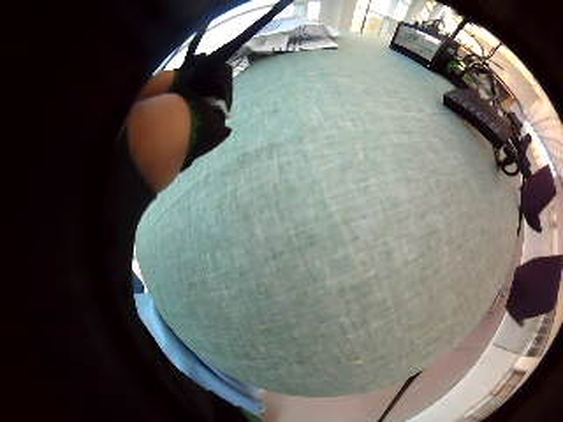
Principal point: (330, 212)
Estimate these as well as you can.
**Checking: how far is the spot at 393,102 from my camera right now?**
approx. 10.7cm

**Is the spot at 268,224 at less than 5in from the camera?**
yes

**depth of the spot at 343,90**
approx. 10.7cm

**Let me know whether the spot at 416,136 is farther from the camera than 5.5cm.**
yes

